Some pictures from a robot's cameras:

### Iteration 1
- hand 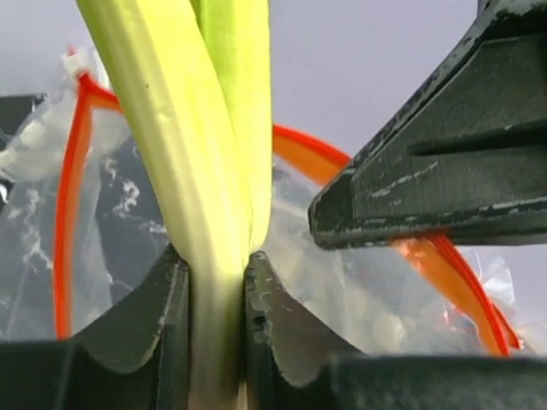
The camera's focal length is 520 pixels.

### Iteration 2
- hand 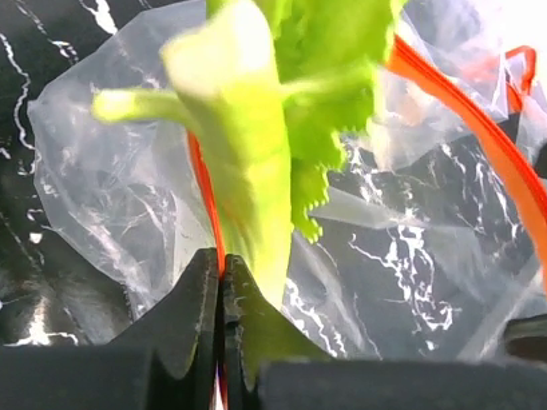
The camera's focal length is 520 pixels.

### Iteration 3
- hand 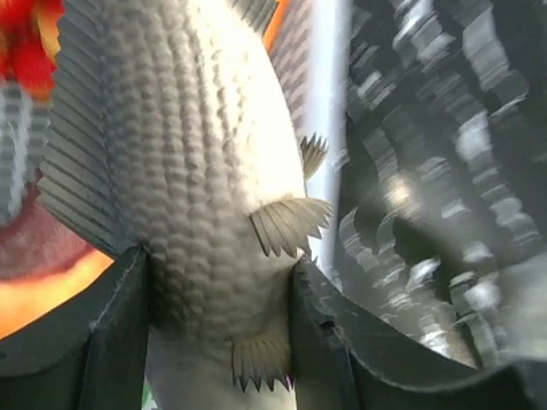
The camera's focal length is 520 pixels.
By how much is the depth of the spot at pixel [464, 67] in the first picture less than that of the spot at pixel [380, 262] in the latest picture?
207 mm
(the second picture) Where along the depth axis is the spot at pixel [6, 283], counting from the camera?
280 mm
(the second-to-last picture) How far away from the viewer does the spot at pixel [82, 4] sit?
332 mm
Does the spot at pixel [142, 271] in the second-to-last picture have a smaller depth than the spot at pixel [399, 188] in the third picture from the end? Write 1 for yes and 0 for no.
0
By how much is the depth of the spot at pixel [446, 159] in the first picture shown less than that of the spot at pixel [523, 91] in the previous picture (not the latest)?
360 mm
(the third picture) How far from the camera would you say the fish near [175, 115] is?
116 mm
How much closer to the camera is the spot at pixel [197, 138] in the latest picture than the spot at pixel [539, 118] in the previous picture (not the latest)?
409 mm
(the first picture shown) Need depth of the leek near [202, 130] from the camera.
115 mm
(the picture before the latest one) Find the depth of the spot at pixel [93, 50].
331 mm
